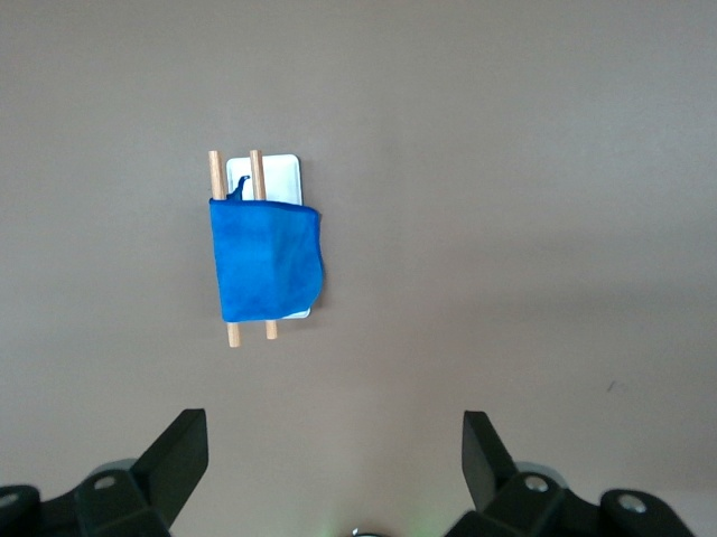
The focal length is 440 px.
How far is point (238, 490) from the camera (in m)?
0.730
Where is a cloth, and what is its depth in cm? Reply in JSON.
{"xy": [267, 251], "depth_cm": 54.4}
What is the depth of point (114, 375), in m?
0.714
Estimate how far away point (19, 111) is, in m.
0.653
